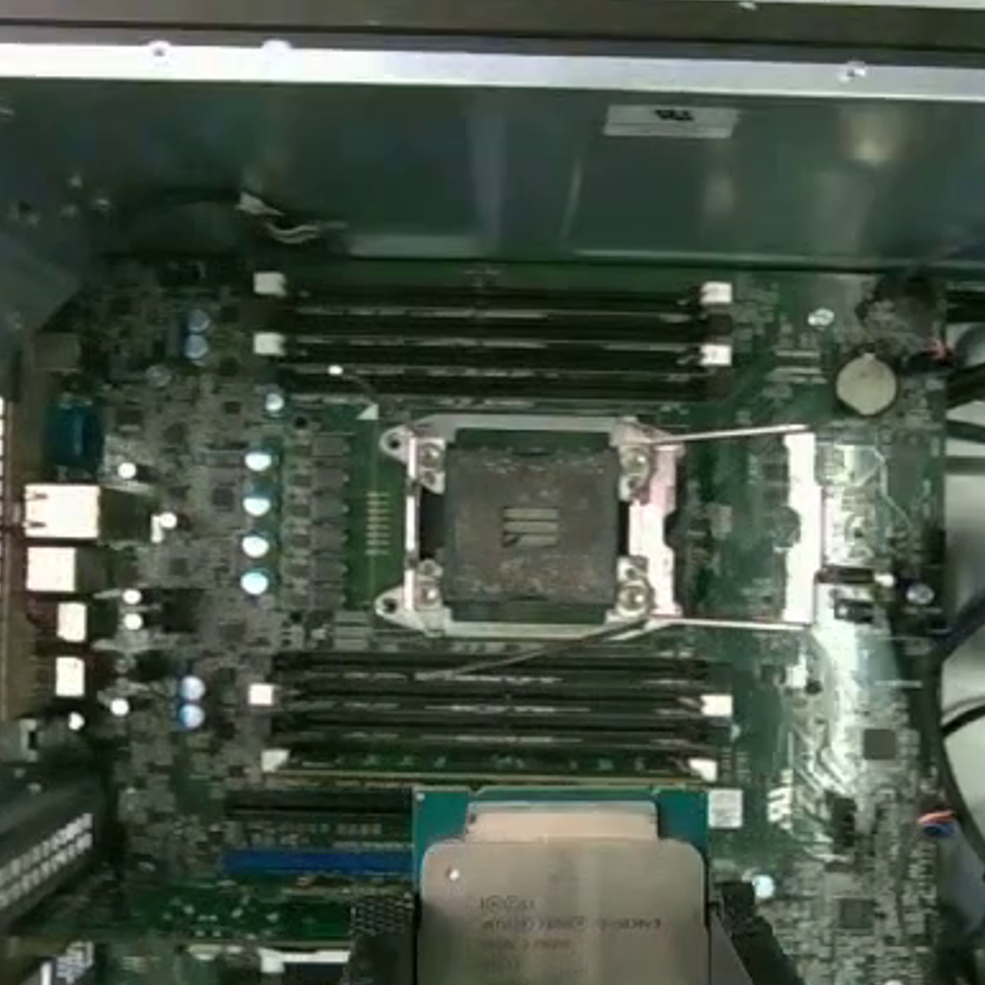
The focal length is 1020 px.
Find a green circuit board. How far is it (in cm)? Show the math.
Position in the image: (254, 405)
Endpoints: (141, 633), (901, 649)
Span in the image = sqrt((901 - 141)^2 + (649 - 633)^2) = 760 px
Real span ≈ 26.0 cm
Distance from the camera = focal length * real span / span in the image = 1020 * 26.0 / 760 = 34.9 cm
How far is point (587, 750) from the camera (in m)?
0.345
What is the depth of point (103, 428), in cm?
34.7
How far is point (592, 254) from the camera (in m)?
0.343
